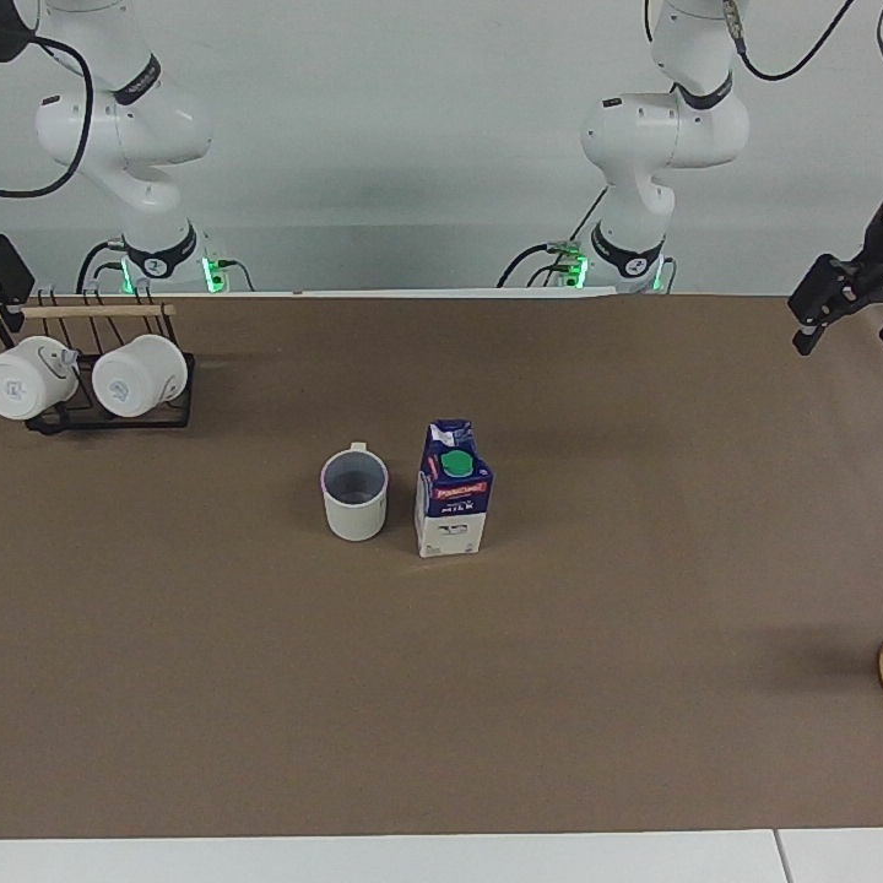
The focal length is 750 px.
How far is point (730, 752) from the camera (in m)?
0.836
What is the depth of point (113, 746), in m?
0.824
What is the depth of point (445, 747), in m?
0.835
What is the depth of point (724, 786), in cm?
81.1
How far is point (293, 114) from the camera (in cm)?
163.4
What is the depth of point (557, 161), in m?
1.766
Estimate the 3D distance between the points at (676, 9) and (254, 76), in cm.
90.3
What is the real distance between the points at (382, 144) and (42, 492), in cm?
110.6
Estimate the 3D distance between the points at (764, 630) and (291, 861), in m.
0.608
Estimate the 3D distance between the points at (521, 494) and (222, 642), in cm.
43.3
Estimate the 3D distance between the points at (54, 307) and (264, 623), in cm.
48.8
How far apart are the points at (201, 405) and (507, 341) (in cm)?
48.2
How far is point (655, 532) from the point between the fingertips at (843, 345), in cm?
35.5
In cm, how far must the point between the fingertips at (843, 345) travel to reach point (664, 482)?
35.5
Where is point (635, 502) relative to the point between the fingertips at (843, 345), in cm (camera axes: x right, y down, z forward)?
-10.6, 17.5, 29.9
